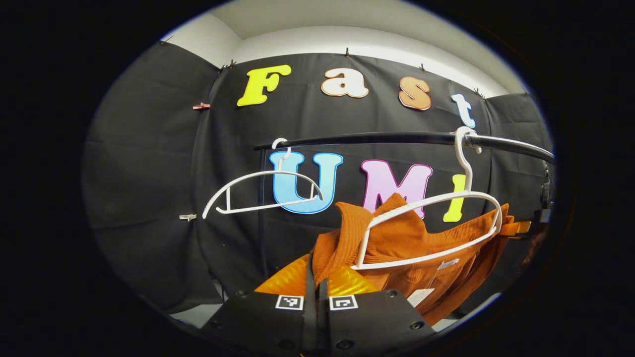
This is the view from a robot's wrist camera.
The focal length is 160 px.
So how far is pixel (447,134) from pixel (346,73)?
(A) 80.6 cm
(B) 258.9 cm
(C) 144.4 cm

A

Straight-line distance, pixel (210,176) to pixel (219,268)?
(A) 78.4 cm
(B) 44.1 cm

A

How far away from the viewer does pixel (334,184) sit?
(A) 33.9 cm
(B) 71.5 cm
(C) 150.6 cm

B

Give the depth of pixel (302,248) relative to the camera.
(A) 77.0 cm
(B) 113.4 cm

A

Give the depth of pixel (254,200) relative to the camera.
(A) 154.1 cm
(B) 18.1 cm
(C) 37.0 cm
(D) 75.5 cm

D

